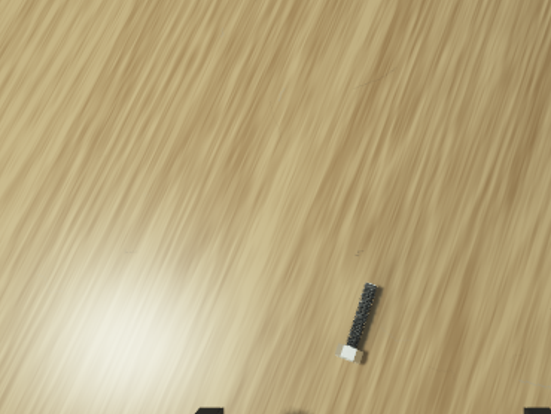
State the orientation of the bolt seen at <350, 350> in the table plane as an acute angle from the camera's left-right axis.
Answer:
roughly 69°
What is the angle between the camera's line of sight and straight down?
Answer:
roughly 18°
